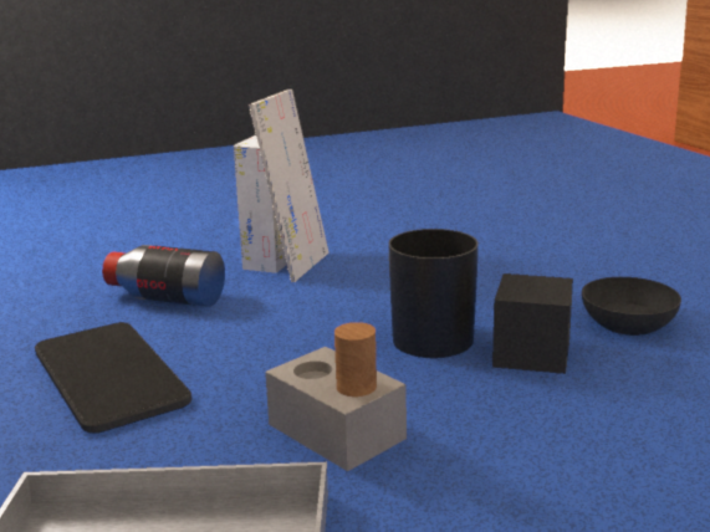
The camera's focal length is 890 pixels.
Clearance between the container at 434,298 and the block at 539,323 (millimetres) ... 18 millimetres
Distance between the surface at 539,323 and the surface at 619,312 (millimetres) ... 87 millimetres
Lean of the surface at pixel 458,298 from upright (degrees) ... 2 degrees
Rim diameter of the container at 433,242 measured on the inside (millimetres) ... 66 millimetres
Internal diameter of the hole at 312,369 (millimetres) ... 25 millimetres
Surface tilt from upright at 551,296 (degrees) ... 90 degrees
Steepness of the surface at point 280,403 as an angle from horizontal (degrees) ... 90 degrees
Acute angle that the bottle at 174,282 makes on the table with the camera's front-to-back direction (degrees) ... 70 degrees
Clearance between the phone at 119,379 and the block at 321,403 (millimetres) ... 64 millimetres
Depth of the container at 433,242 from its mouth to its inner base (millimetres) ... 76 millimetres
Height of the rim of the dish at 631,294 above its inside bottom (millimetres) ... 21 millimetres
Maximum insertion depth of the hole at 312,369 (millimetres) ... 8 millimetres
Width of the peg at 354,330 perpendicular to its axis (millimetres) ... 25 millimetres
